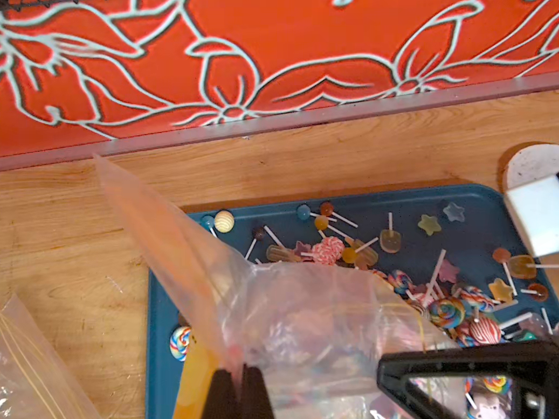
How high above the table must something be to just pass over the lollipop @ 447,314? 0.046 metres
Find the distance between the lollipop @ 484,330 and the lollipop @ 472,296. 0.033 metres
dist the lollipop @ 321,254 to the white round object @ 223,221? 0.104 metres
